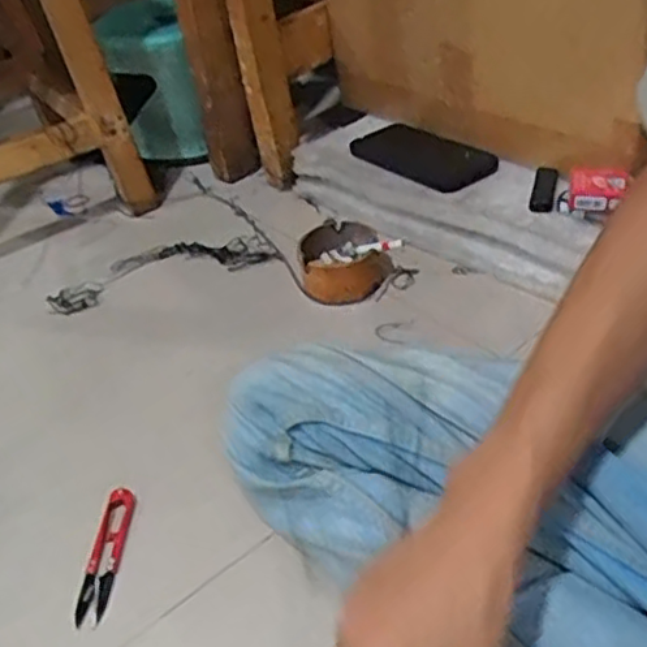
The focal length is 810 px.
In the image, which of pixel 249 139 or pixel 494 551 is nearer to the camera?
pixel 494 551

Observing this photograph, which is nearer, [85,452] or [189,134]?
[85,452]

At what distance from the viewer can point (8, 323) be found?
0.850 metres

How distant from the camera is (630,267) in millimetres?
416

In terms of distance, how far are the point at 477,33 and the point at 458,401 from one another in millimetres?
451

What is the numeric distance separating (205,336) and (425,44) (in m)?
0.385

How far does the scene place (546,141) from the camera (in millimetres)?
798

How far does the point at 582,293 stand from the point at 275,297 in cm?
45.0

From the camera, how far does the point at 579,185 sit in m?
0.704

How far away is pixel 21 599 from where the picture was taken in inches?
23.25

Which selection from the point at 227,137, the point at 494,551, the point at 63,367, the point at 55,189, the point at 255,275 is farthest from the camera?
the point at 55,189

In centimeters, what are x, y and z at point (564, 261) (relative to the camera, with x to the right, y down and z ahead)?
(21.7, -5.6, 71.7)

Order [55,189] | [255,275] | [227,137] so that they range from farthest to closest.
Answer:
[55,189] > [227,137] > [255,275]

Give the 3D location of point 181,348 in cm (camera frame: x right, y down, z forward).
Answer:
(-13.8, 2.3, 79.2)

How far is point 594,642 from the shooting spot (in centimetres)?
43.4

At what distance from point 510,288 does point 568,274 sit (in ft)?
0.230

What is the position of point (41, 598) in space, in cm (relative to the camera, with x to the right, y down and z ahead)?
(-19.7, 19.1, 58.7)

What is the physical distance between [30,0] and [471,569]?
3.183 ft

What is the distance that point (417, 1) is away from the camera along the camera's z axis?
0.825m

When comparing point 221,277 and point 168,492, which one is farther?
point 221,277

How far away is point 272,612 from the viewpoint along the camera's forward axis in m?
0.546

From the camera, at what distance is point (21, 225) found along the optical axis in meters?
1.011

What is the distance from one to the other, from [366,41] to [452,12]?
12.7 centimetres
